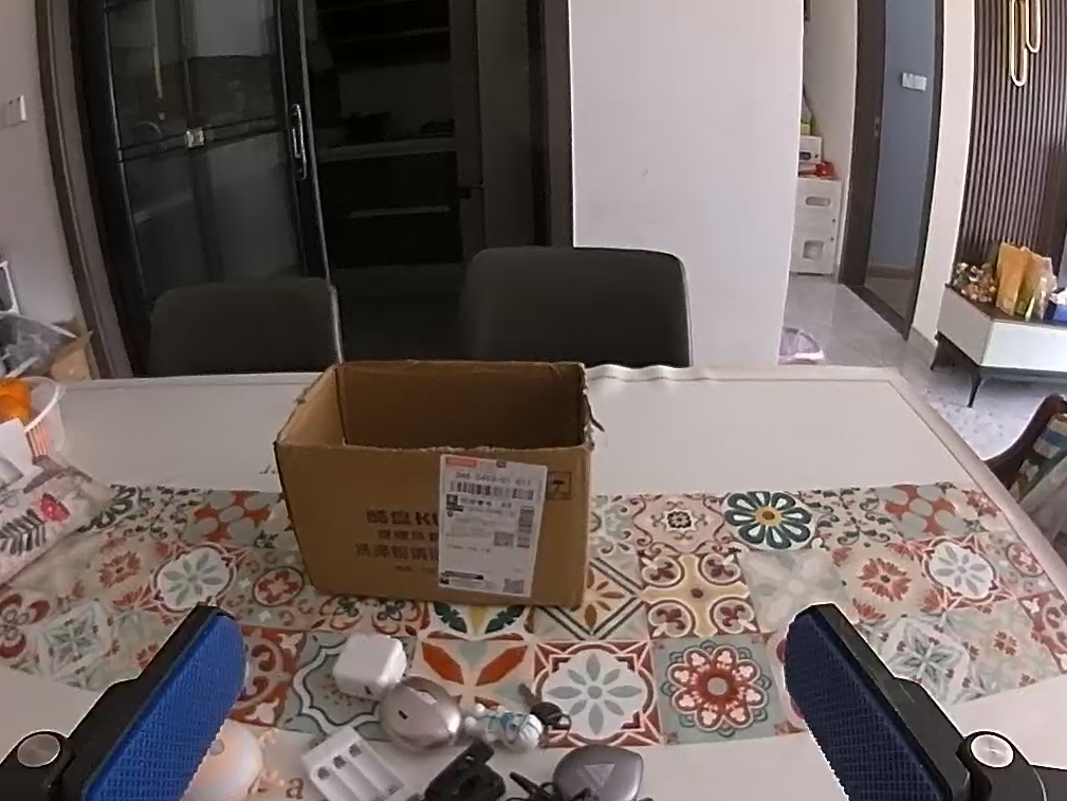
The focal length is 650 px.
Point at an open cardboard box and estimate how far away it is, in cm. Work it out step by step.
Position in the image: (437, 501)
Edge pixels: (279, 477), (591, 485)
Size in the image = √((591 − 279)² + (485 − 477)²) = 312 px
Physical size ≈ 23.1 cm
Distance from the camera = focal length × physical size / size in the image = 650 × 23.1 / 312 = 48.1 cm
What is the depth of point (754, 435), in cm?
73.3
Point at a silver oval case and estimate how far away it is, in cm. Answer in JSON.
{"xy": [423, 714], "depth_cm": 39.8}
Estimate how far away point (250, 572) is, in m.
0.562
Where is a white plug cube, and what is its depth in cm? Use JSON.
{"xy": [370, 667], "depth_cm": 43.4}
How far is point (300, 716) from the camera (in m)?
0.425
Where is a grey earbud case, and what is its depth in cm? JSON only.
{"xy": [598, 776], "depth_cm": 35.6}
